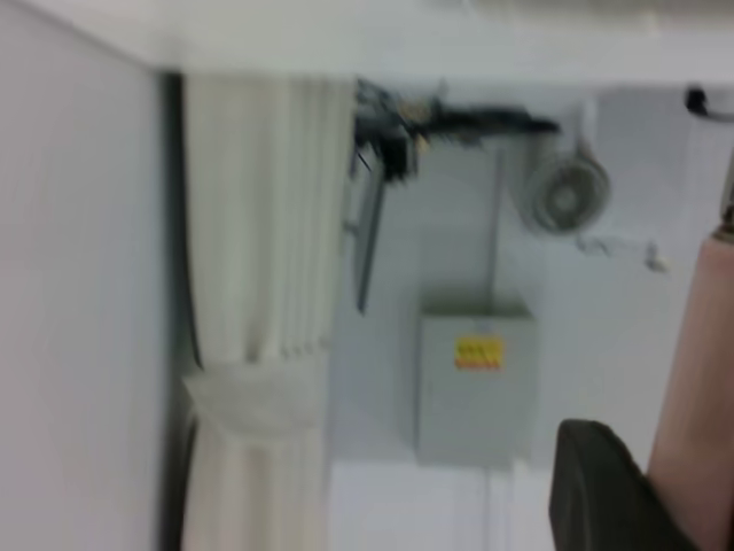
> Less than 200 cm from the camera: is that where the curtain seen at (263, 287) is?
yes
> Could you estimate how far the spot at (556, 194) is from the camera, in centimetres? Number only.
152.0
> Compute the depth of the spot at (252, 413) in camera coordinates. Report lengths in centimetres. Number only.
85.0
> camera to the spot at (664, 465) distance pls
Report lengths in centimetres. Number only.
12.2
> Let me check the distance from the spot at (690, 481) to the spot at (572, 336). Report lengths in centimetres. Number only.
142.0
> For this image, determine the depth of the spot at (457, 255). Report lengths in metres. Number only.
1.561
